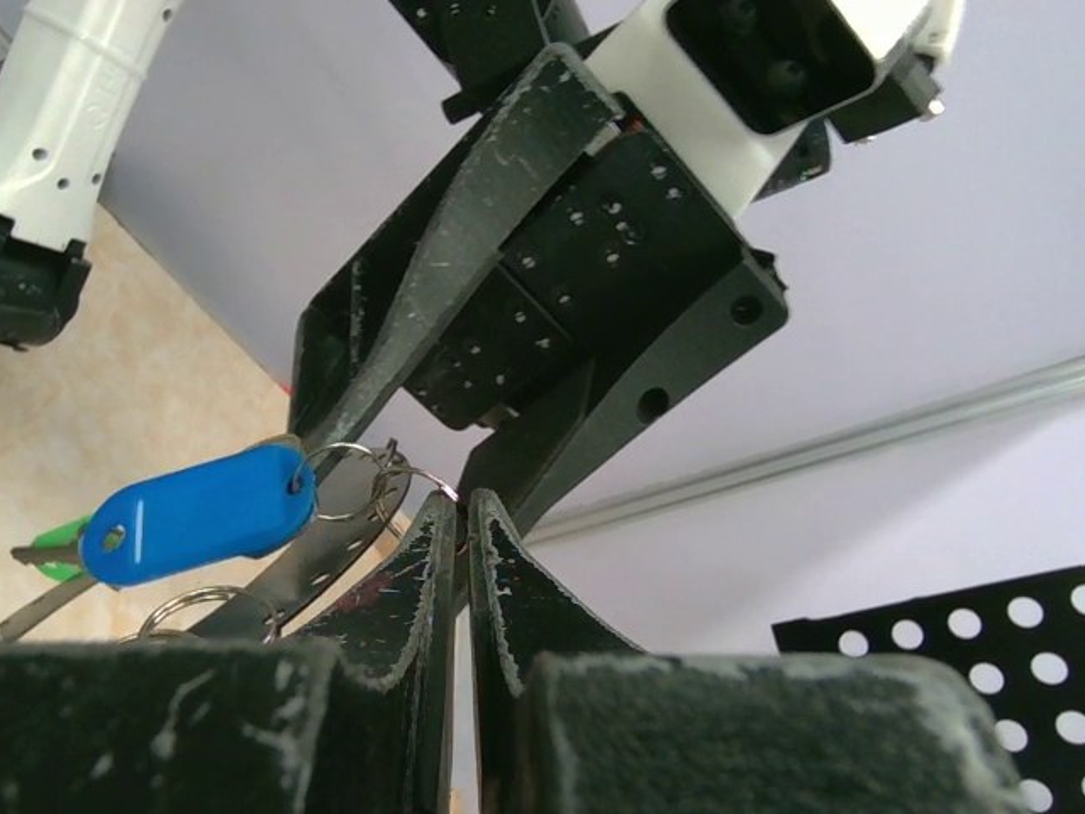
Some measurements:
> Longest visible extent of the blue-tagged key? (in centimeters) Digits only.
4.8
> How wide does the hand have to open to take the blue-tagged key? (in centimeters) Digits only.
1.9
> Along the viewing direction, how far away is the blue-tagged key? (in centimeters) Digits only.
14.0
